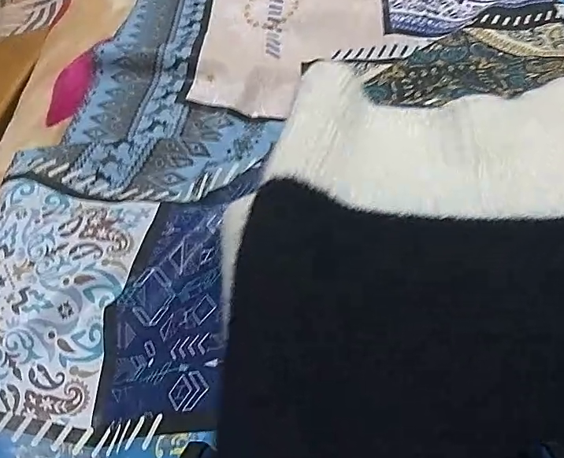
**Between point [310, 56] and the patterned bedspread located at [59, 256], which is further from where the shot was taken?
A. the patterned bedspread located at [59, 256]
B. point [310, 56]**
B.

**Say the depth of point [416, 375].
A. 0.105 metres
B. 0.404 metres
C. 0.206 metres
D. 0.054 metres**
A.

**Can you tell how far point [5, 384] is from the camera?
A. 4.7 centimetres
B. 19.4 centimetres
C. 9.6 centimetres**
B.

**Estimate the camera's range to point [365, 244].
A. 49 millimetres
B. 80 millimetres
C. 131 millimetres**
C.

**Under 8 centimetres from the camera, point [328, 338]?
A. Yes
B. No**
B.

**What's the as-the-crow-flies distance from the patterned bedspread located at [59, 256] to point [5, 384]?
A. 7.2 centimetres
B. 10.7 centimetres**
A.

